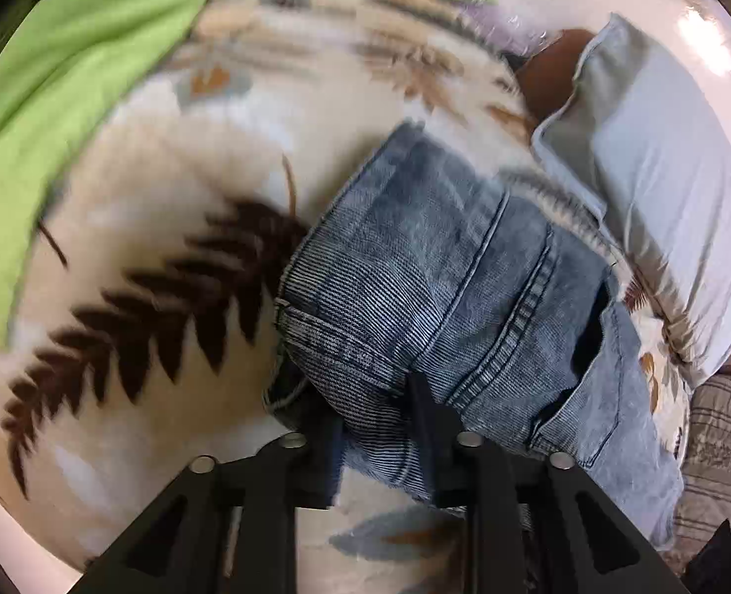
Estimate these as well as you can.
Depth reading at the pants at <437, 283>? A rough figure will do. Answer in a sentence. Answer: Measured from the camera, the pants at <437, 283> are 112 mm away.
How far is it from the point at <508, 237> over to the point at <439, 121>? A rough figure will do. Answer in a sentence. Answer: The point at <439, 121> lies at a distance from the point at <508, 237> of about 115 mm.
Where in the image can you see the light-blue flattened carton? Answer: This image doesn't seem to have a light-blue flattened carton in it.
